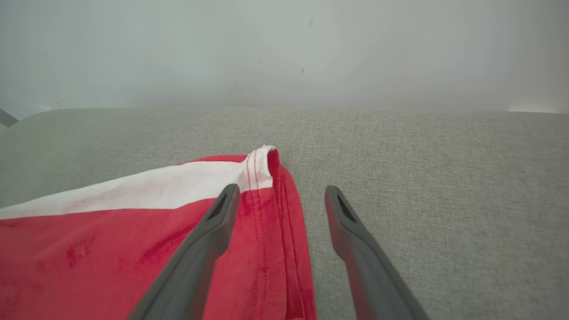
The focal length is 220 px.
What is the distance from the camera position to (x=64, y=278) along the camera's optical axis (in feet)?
0.47

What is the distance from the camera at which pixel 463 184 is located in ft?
0.49

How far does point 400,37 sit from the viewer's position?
34.5 centimetres

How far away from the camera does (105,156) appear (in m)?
0.25

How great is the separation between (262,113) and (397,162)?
152 mm

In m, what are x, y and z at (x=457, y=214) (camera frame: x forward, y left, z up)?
(0.139, -0.114, -0.024)

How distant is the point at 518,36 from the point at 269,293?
1.566 ft

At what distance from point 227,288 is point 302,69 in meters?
0.43

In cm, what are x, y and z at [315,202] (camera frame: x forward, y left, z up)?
(16.3, -2.4, -1.9)

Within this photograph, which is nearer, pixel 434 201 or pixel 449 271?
pixel 449 271

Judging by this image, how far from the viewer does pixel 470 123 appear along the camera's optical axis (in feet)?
0.59

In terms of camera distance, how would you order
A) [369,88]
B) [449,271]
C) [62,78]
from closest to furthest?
[449,271]
[369,88]
[62,78]

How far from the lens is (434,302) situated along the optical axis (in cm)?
11.6

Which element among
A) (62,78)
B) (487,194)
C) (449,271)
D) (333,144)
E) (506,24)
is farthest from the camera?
(62,78)

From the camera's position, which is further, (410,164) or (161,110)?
(161,110)

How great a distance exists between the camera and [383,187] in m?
0.16

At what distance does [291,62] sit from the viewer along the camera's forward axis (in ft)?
1.44

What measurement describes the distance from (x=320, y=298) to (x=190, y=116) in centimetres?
25.2

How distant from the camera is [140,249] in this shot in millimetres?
150

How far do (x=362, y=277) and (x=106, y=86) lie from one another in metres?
0.90

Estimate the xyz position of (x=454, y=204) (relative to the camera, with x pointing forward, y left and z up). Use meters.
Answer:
(0.143, -0.116, -0.019)

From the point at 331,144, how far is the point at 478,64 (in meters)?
0.35

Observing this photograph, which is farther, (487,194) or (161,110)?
(161,110)
